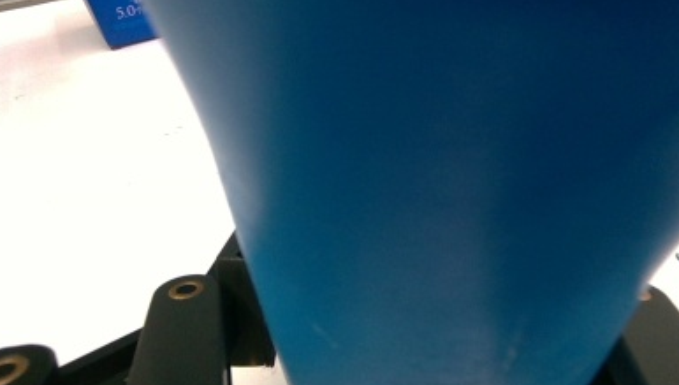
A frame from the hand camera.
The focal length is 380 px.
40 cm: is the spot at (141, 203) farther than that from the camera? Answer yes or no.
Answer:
no
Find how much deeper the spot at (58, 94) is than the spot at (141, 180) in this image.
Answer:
9.1 cm
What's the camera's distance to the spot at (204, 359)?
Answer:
6.0 cm
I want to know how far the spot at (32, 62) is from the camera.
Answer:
38.8 cm
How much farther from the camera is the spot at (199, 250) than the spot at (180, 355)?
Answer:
13.9 cm
